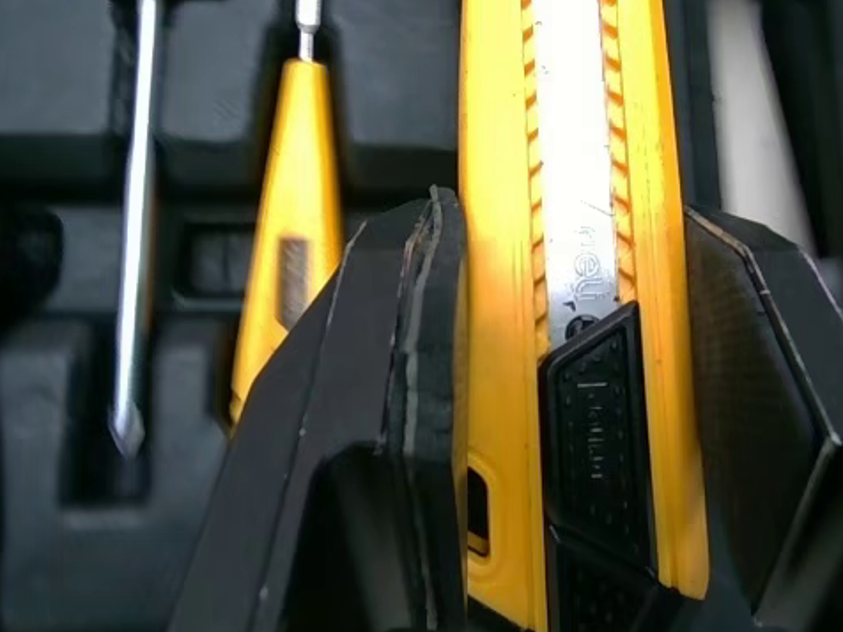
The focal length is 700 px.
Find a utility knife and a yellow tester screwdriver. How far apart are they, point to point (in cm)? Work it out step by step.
Utility knife: at (567, 222), depth ~ 9.6 cm
Yellow tester screwdriver: at (291, 208), depth ~ 11.5 cm
Difference in the image plane ~ 4.4 cm
Depth difference = 11.5 - 9.6 = 1.9 cm
Straight-line distance = sqrt(difference in the image plane**2 + depth difference**2) = sqrt(4.4**2 + 1.9**2) = 4.8 cm
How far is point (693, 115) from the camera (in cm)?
12.3
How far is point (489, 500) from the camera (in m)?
0.08
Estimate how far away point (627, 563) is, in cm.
8.3
